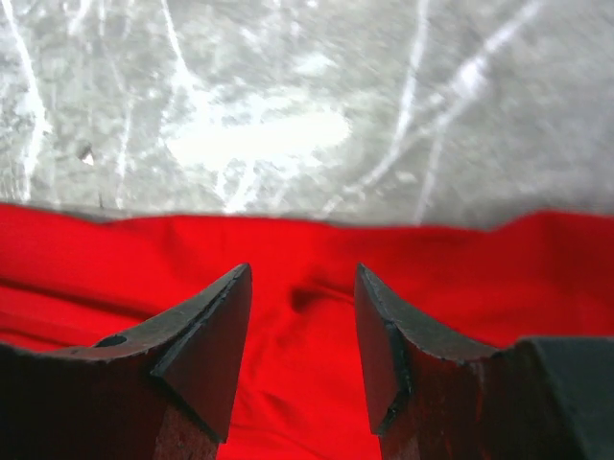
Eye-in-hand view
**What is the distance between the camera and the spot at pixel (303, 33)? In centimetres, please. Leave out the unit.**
19.3

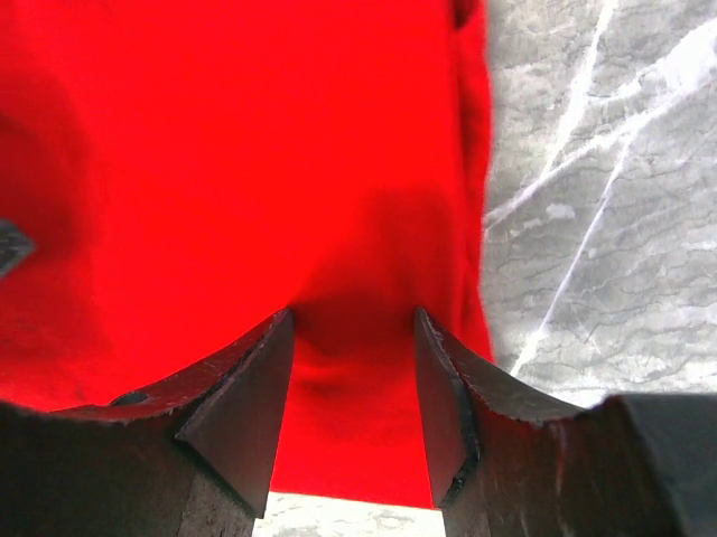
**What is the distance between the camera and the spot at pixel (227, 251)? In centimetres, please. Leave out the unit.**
15.8

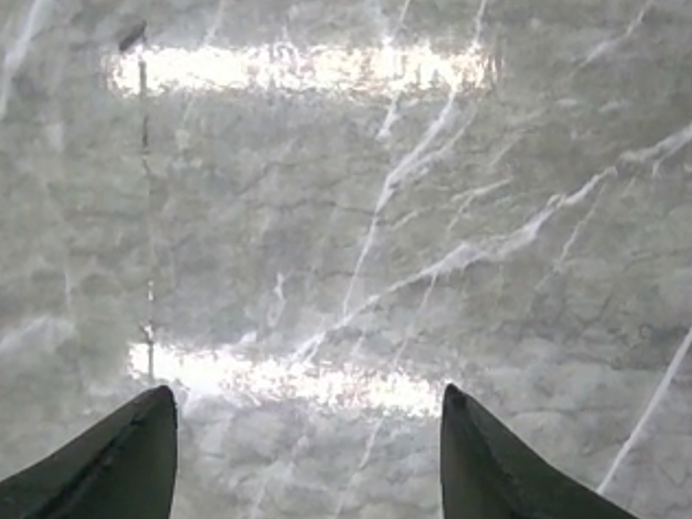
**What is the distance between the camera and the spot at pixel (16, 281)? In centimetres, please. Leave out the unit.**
34.1

